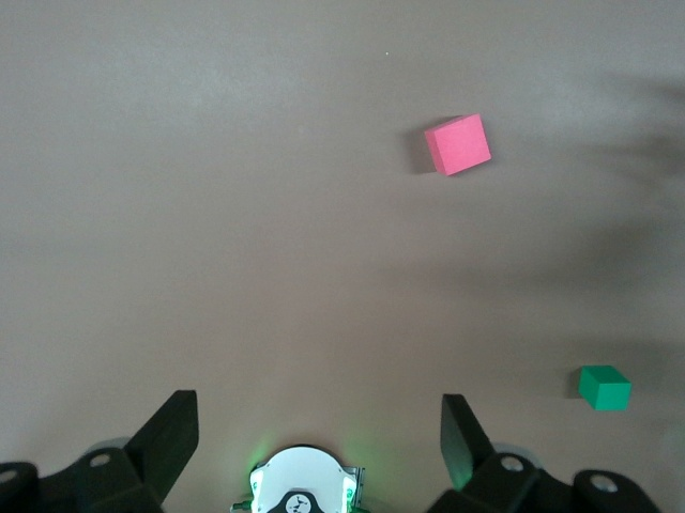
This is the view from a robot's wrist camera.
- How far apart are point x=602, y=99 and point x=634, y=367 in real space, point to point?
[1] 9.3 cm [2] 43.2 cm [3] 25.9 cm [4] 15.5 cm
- [2]
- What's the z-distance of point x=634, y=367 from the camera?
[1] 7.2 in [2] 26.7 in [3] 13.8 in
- [2]
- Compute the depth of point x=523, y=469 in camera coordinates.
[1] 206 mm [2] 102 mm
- [2]
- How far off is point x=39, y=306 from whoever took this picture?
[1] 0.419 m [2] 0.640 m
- [2]
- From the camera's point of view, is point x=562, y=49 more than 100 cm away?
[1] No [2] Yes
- [1]
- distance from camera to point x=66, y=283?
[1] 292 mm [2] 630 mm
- [2]
